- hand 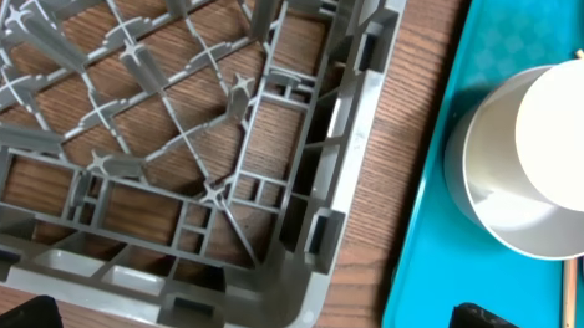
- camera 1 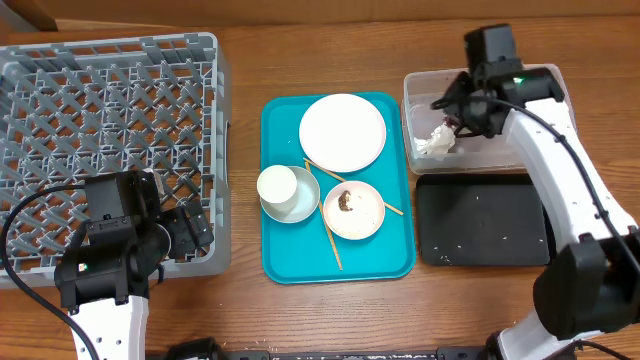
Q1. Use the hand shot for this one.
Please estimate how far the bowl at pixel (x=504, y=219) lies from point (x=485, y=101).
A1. approx. 0.099 m

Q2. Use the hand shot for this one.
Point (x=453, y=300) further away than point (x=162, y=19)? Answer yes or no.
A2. yes

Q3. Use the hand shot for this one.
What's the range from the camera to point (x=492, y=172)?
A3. approx. 0.239 m

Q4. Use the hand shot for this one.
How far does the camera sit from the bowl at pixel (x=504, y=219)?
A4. approx. 0.300 m

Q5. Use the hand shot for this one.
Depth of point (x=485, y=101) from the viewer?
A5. approx. 0.251 m

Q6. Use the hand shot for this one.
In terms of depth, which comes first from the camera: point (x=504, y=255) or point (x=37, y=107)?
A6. point (x=37, y=107)

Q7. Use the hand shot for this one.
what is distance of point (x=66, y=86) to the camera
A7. approx. 0.253 m

